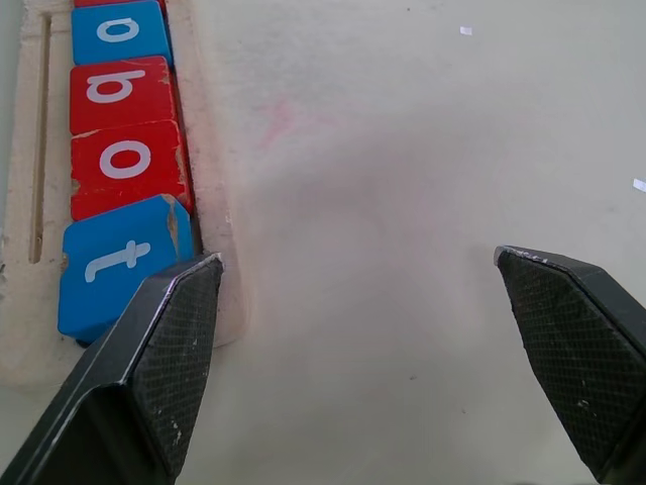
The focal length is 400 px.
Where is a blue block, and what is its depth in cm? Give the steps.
Pixel: (115, 248)
Edges: (59, 303), (177, 201)
Size in the image = √((177 - 59)² + (303 - 201)²) = 156 px
Physical size ≈ 3.6 cm
Distance from the camera = focal length × physical size / size in the image = 400 × 3.6 / 156 = 9.2 cm
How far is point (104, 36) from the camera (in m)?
0.140
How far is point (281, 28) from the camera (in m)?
0.165
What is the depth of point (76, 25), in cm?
14.2
